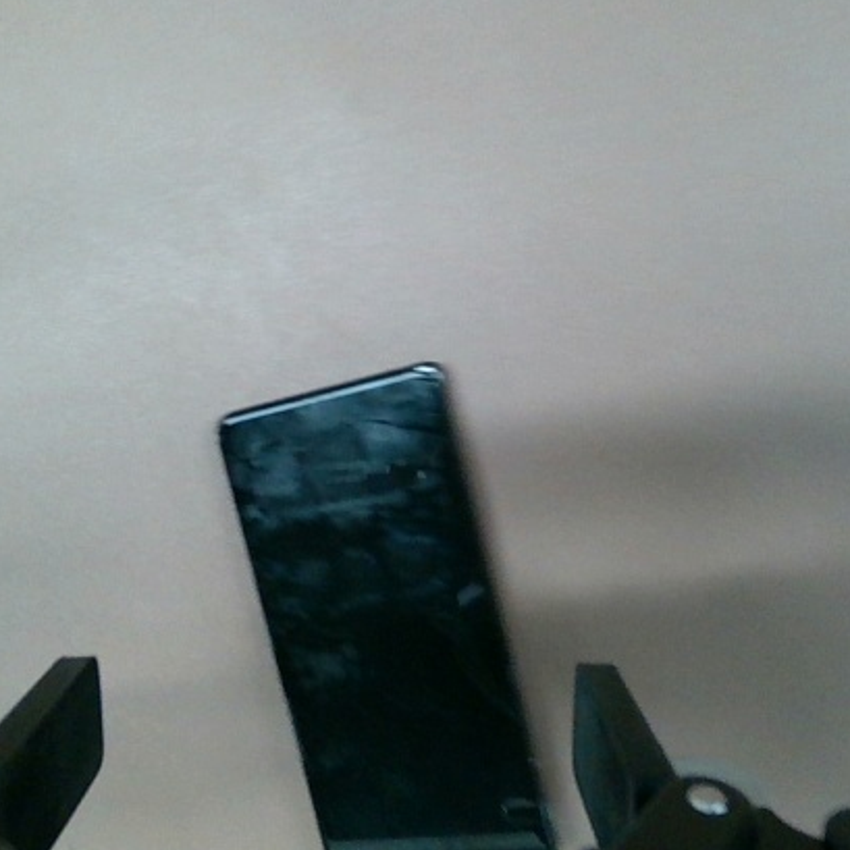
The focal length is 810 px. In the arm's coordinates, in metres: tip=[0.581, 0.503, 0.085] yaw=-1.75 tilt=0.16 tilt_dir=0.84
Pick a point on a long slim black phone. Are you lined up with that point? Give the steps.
Long slim black phone: at (383, 618)
Spot straight below the gripper: (398, 573)
Error right in the picture ~ -0.005 m
Error up in the picture ~ -0.015 m
Picture right, in the arm's axes = (cos(yaw), sin(yaw)) = (cos(-1.75), sin(-1.75)) = (-0.178, -0.984)
Picture up, in the arm's axes = (-sin(yaw), cos(yaw)) = (0.984, -0.178)
Move = error right * picture right + error up * picture up = -0.005 * (-0.178, -0.984) + (-0.015) * (0.984, -0.178) = (-0.014, 0.008) m
Target = tip + move = (0.581, 0.503) + (-0.014, 0.008) = (0.567, 0.511) m
Distance to move = sqrt((-0.014)**2 + 0.008**2) = 0.016 m
Lined up (within 0.02 m)? 0.016 < 0.02, so yes
